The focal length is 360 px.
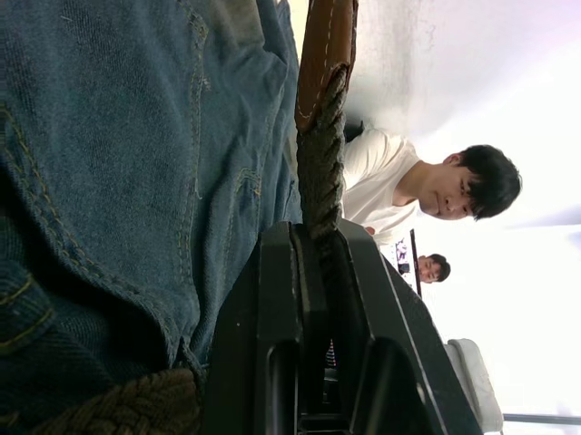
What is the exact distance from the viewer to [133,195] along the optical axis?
0.502 ft

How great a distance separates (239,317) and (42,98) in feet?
0.34

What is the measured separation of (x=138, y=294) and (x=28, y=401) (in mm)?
55

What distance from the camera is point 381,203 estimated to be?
1.10 m

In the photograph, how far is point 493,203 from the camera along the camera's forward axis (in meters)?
0.88

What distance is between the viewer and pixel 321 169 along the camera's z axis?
0.256ft

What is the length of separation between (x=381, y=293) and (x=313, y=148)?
3.5 centimetres

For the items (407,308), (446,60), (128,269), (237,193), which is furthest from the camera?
(446,60)

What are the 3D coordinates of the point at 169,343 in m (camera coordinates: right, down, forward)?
(-0.045, 0.048, 0.135)

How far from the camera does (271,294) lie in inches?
2.49

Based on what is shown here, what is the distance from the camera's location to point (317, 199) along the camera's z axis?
79mm

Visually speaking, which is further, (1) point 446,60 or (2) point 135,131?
(1) point 446,60

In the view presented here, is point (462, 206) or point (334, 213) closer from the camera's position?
point (334, 213)

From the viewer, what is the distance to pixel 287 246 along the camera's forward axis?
2.96 inches

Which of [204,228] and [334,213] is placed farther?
[204,228]

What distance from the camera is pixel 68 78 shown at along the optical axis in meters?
0.13

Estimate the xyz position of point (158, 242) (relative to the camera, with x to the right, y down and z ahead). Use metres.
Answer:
(-0.060, 0.012, 0.164)

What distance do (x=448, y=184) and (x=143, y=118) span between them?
90.6 cm

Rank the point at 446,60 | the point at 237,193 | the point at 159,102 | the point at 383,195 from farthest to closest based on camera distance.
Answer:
the point at 383,195, the point at 446,60, the point at 237,193, the point at 159,102

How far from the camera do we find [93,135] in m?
0.14

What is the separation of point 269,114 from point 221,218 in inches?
5.24

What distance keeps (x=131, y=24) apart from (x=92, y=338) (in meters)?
0.14

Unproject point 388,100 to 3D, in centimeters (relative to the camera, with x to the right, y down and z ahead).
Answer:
(29.1, -34.0, 102.8)
